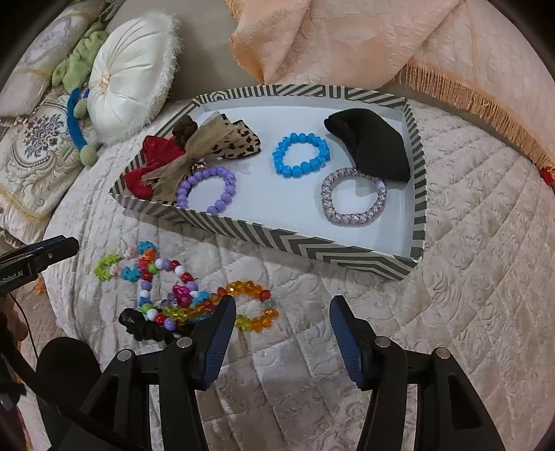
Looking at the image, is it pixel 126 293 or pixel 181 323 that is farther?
pixel 126 293

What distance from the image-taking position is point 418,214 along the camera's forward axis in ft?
0.399

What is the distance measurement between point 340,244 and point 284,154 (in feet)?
0.442

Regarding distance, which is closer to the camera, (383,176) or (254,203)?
(383,176)

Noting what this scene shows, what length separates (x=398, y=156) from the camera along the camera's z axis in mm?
145

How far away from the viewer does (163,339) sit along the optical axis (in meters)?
0.125

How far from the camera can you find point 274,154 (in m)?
0.201

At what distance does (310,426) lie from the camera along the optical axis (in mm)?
96

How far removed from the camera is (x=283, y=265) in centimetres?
15.4

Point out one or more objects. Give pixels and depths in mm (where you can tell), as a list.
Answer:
- striped tray (278,239): 137 mm
- blue bead bracelet (300,154)
- orange bracelet (253,305)
- purple bead bracelet (207,190)
- woven lilac band (353,200)

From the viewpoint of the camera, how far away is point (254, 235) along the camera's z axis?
0.475 feet

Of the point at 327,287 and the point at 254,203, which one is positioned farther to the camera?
the point at 254,203

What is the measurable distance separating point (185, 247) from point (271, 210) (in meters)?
0.085

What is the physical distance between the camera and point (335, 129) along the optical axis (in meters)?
0.192

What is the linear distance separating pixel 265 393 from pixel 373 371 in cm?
8.0

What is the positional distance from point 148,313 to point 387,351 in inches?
5.91

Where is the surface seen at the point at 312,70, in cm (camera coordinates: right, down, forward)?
(5.6, -30.0, 27.1)

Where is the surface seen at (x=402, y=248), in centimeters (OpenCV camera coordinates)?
(9.0, 0.1, 13.8)
